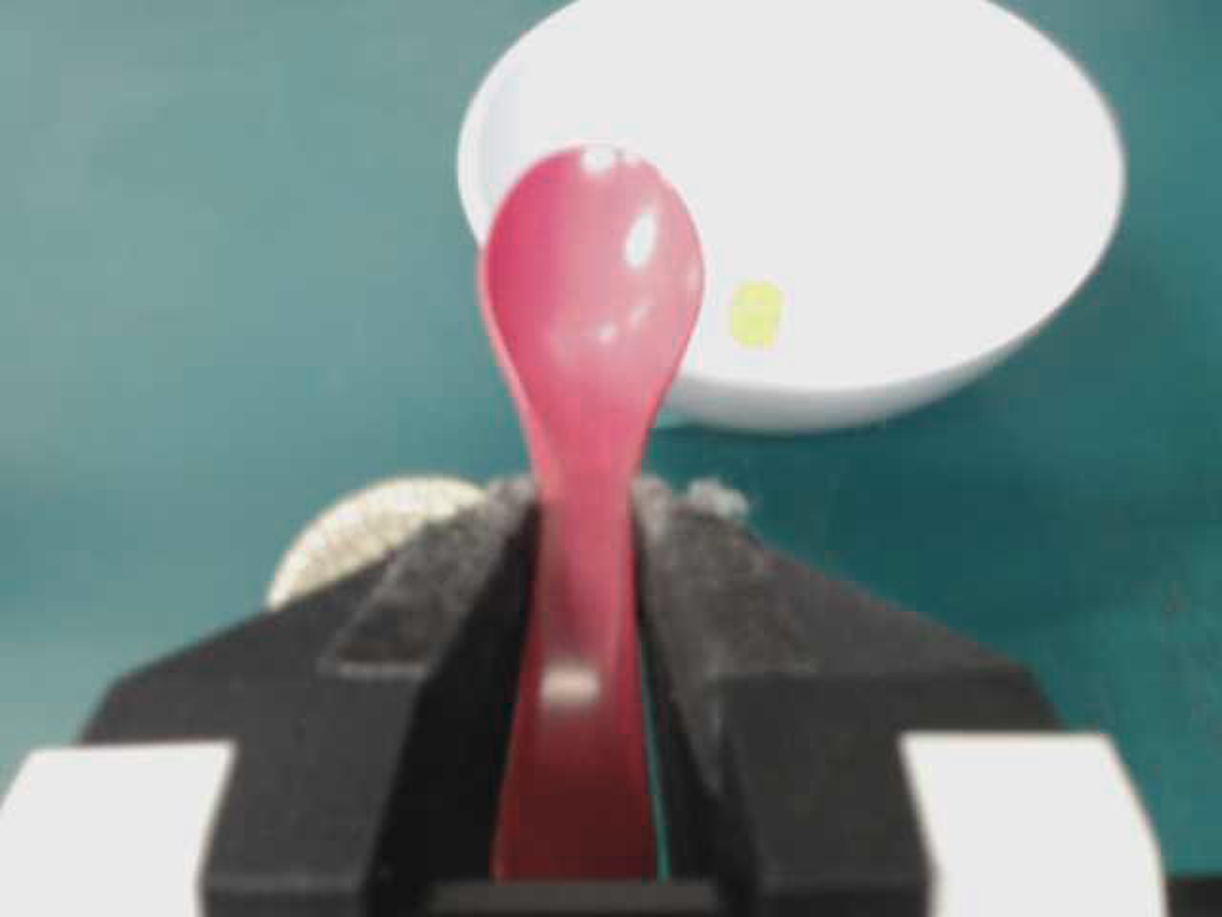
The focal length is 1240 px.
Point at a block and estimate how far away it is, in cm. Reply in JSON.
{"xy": [758, 312], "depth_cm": 31.3}
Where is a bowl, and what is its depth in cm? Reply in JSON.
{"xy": [860, 132], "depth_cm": 35.2}
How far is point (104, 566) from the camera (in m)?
0.299
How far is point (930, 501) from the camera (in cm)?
30.7
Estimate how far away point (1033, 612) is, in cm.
28.7
